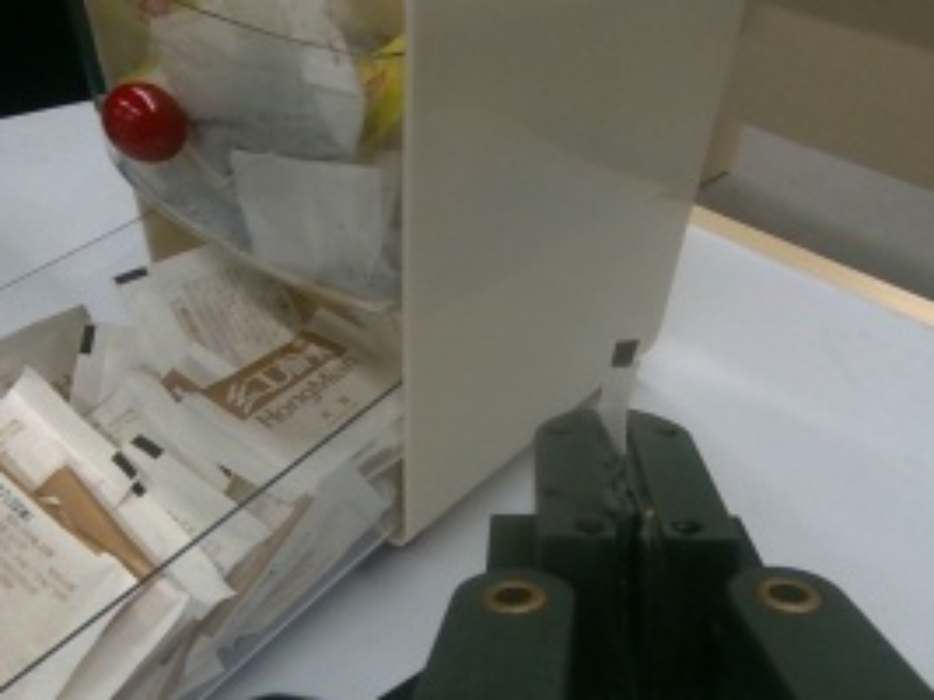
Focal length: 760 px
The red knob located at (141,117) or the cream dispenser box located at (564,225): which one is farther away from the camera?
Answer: cream dispenser box
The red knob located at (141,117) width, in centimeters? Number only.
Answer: 1.8
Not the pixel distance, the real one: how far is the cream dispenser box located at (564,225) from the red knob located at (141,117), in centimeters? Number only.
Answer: 10.9
